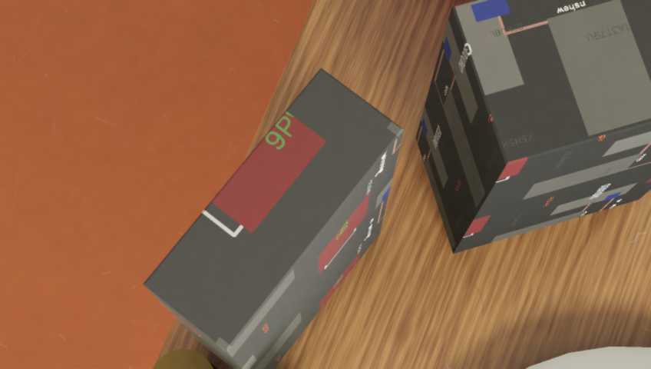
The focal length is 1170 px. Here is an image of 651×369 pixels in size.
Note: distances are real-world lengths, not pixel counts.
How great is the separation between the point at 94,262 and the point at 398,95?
0.963 meters

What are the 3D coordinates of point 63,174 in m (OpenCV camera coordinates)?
(-0.341, -0.013, 1.525)

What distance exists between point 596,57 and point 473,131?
0.186 feet

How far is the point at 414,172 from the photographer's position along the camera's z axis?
23.47 inches

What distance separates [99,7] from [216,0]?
0.516 feet

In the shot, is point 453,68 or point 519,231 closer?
point 453,68

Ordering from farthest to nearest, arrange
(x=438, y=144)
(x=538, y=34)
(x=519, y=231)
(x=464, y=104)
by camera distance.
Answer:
1. (x=519, y=231)
2. (x=438, y=144)
3. (x=464, y=104)
4. (x=538, y=34)

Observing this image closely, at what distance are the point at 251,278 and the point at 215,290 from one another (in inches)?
0.50

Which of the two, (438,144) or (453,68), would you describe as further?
(438,144)

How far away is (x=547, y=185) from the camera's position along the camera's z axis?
47.7 centimetres

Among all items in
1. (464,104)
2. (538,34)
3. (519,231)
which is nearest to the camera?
(538,34)

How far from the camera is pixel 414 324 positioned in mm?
578

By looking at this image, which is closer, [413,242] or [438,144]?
[438,144]

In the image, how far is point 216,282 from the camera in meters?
0.392

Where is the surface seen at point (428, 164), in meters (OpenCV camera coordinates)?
(0.051, -0.010, 0.582)

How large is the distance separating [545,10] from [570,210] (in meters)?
0.157

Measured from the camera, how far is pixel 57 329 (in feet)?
4.848

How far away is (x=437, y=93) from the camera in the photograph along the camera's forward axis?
1.660 ft

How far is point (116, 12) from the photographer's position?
1577 millimetres

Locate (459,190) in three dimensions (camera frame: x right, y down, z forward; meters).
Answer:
(0.059, 0.003, 0.518)

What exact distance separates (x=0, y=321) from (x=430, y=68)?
101.4 cm

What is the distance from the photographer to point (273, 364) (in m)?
0.553

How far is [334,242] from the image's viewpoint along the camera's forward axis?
0.445 m
